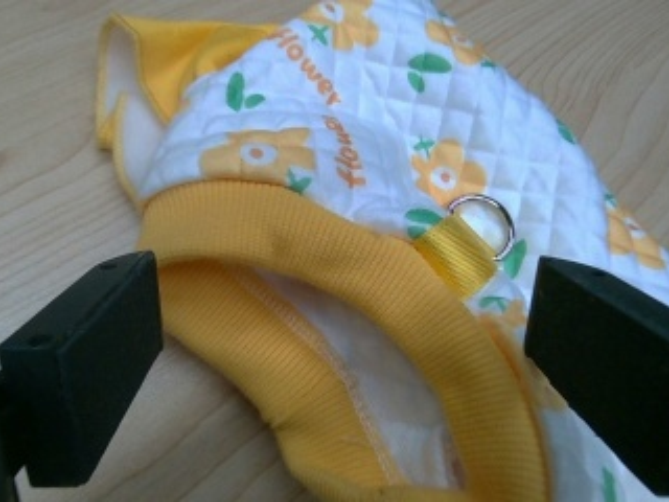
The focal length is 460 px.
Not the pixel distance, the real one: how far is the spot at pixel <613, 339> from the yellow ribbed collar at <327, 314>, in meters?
Roughly 0.066 m in a straight line.

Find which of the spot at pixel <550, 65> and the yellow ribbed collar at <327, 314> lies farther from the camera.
The spot at pixel <550, 65>, it's more distant.

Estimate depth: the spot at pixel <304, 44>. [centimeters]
I'd estimate 14.7 cm.

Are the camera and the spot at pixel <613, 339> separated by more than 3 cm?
yep

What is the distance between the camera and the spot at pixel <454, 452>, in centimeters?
The spot at pixel <454, 452> sits about 10.7 cm away.

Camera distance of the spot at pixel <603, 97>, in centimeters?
22.9 cm.

